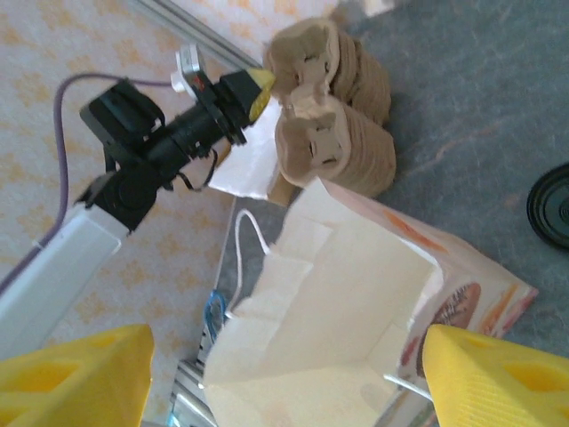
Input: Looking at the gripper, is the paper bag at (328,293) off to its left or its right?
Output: right
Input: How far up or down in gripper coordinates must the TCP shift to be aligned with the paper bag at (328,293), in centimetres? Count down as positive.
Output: 14.9
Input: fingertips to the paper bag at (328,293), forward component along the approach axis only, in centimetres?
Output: 20.3
